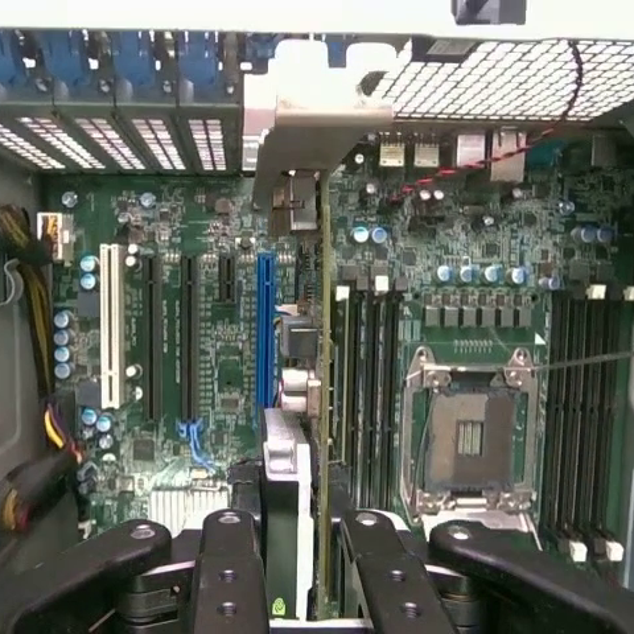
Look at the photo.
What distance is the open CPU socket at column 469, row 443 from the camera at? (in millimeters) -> The depth is 291 millimeters.
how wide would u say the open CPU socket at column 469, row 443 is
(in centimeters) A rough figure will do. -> Somewhere near 8 centimeters.
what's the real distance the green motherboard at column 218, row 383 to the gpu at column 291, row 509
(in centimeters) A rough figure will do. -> That's roughly 16 centimeters.
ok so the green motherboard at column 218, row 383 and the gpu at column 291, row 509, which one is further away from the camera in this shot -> The green motherboard is further away.
